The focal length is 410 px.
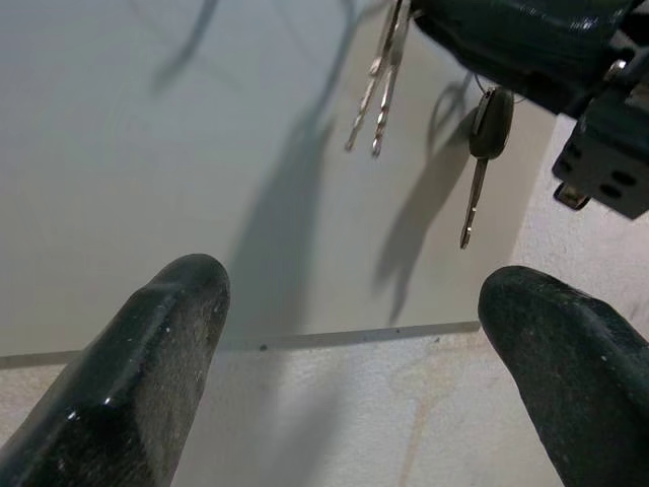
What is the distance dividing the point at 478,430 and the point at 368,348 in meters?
0.15

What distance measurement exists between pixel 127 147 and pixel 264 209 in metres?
0.06

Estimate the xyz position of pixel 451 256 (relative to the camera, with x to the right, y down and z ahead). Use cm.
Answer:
(7.0, 0.8, 23.7)

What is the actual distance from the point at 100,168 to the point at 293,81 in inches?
3.22

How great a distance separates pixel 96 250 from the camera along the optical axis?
0.533 feet

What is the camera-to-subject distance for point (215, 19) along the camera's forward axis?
149 millimetres

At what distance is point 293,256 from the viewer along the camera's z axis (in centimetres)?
19.8

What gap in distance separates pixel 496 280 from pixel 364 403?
0.19 meters

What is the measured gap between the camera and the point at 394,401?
10.69 inches

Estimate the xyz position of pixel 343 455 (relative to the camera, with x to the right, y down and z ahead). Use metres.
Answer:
(0.009, 0.140, 0.272)

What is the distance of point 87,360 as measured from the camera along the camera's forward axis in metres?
0.06

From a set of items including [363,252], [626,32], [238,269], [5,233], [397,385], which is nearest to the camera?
[626,32]

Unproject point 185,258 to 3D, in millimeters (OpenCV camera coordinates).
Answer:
(-34, 4, 98)

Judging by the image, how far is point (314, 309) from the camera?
8.48 inches

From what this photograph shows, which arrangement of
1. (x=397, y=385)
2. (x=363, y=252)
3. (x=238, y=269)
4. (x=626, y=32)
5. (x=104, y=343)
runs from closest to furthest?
(x=104, y=343), (x=626, y=32), (x=238, y=269), (x=363, y=252), (x=397, y=385)

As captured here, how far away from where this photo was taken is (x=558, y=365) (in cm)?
7.4

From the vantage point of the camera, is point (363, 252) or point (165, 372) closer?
point (165, 372)

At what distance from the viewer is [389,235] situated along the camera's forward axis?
0.704 feet

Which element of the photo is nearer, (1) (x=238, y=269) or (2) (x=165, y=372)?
(2) (x=165, y=372)

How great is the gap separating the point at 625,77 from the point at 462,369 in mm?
226

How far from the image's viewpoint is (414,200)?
21.2 centimetres

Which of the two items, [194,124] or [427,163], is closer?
[194,124]
